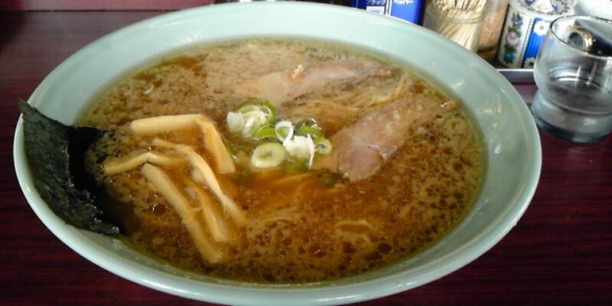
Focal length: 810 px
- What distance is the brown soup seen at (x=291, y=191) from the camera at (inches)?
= 13.0
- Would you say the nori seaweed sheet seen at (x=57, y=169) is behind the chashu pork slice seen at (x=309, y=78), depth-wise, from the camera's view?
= No.
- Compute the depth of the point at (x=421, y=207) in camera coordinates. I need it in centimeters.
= 32.6
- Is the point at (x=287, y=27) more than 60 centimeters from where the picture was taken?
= No.
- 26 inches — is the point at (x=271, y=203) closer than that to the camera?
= Yes.
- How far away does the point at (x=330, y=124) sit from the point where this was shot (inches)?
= 14.5
